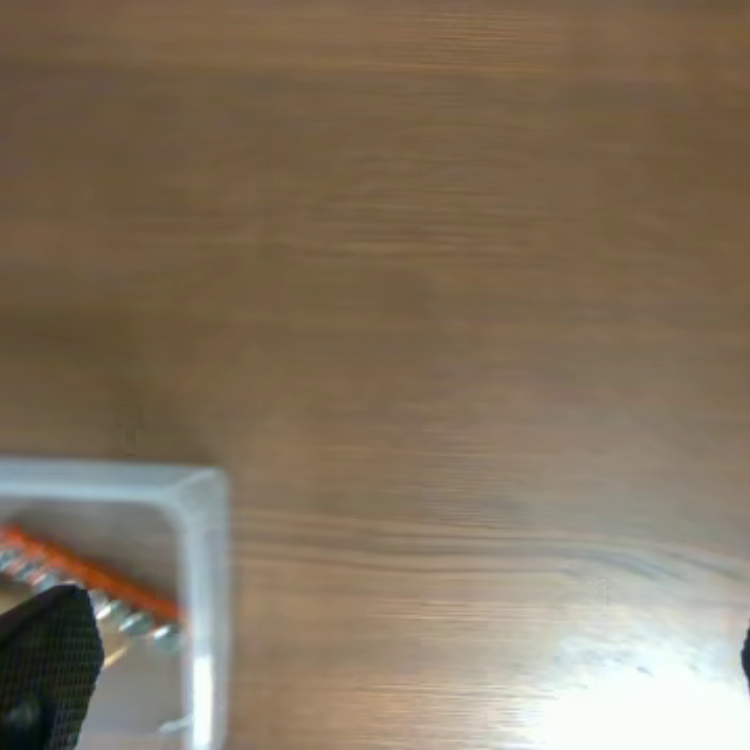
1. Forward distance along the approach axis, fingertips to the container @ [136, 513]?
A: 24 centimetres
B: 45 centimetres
A
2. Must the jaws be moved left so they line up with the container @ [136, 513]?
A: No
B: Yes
B
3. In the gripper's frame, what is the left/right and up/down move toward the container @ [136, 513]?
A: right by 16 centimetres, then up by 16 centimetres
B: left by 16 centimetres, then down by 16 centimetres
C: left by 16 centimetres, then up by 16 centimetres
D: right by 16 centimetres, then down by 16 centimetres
B
